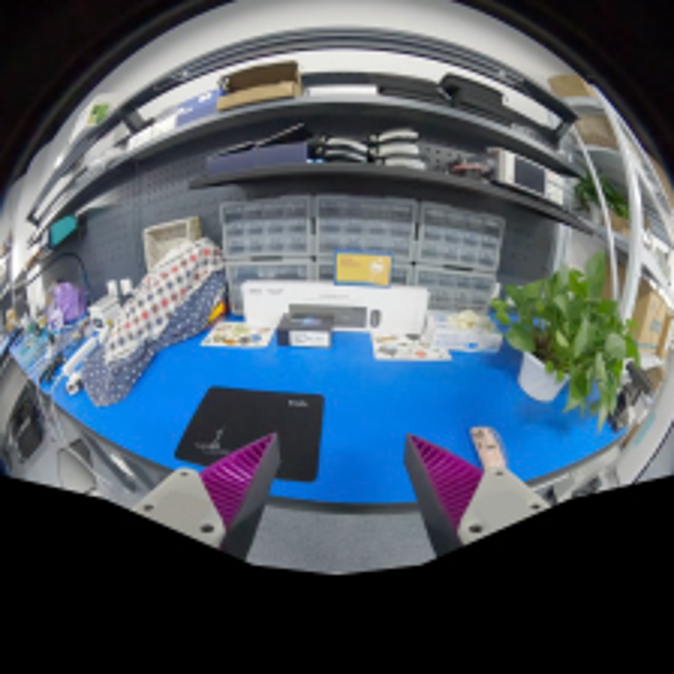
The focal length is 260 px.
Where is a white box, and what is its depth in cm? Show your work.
Pixel: (398, 311)
Edge pixels: (244, 302), (424, 310)
Size in the image = sqrt((424 - 244)^2 + (310 - 302)^2) = 180 px
Physical size: about 53.0 cm
Depth = focal length * physical size / size in the image = 260 * 53.0 / 180 = 76.6 cm
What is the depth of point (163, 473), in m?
0.352
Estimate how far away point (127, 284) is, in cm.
98.9
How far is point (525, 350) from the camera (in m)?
0.465
